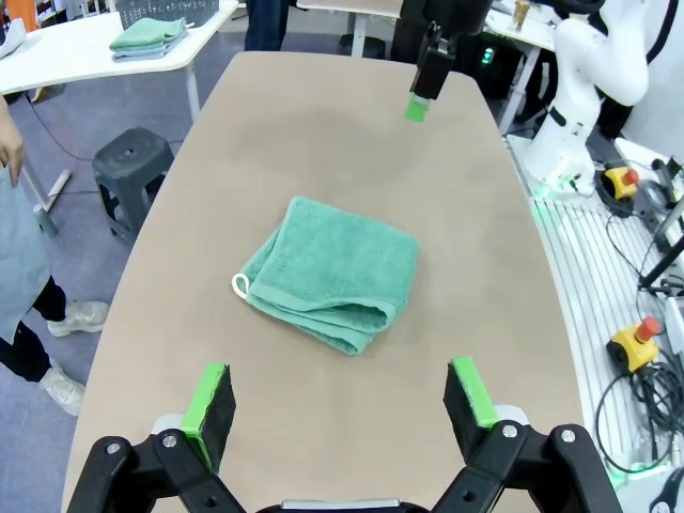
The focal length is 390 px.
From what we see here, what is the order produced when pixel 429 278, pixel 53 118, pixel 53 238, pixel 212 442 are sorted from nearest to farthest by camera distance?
pixel 212 442 < pixel 429 278 < pixel 53 238 < pixel 53 118

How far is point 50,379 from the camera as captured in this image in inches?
40.81

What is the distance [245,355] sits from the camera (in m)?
0.407

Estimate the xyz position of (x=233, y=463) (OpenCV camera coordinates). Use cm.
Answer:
(-10.4, 19.6, 33.7)

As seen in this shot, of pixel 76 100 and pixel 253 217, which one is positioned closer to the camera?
pixel 253 217

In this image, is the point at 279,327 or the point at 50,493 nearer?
the point at 279,327

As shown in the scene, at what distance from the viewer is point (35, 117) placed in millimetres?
2061

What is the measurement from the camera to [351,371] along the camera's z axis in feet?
1.340

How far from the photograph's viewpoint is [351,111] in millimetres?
703

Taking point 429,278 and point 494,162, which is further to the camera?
point 494,162

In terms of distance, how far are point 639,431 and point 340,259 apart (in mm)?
623

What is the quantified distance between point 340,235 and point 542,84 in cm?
260.2

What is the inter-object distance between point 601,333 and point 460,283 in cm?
38.7

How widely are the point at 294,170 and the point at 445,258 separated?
0.869 ft

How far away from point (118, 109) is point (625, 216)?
2695 millimetres

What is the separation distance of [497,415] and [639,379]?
27.56 inches

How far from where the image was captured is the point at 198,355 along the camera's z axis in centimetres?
40.0

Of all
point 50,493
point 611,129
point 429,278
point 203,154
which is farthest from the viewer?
point 611,129

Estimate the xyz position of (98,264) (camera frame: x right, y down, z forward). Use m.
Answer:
(-1.040, 0.002, 1.449)

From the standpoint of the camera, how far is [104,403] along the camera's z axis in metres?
0.351

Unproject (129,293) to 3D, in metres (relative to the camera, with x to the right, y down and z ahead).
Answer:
(-0.262, 0.037, 0.435)

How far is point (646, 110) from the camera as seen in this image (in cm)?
219.8

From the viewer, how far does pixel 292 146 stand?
0.622m
